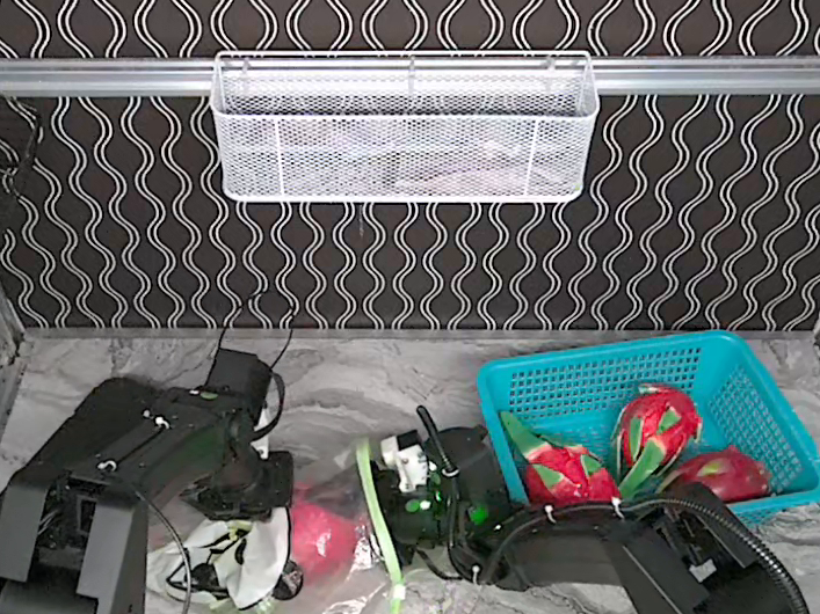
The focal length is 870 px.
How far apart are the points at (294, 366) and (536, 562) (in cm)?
55.3
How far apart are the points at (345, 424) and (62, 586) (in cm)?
60.4
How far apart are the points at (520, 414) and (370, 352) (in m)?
0.240
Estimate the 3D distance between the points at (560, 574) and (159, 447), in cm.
34.6
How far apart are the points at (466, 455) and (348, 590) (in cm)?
19.0
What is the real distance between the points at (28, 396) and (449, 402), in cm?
56.6
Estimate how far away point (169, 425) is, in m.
0.699
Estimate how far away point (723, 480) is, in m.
0.978
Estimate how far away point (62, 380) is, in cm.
117.9
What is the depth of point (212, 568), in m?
0.955
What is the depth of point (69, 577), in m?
0.575
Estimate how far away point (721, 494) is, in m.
0.978
